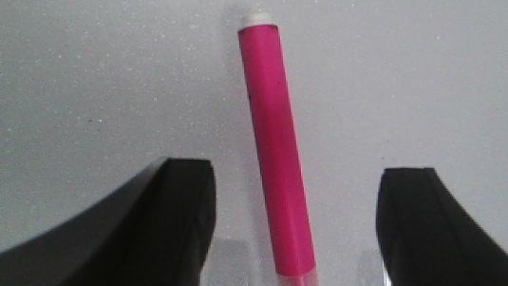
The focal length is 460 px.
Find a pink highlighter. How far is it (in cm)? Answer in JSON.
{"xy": [258, 34], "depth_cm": 17.3}
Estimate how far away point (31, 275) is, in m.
0.07
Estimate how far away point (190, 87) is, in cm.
18.2
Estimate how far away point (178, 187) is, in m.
0.10
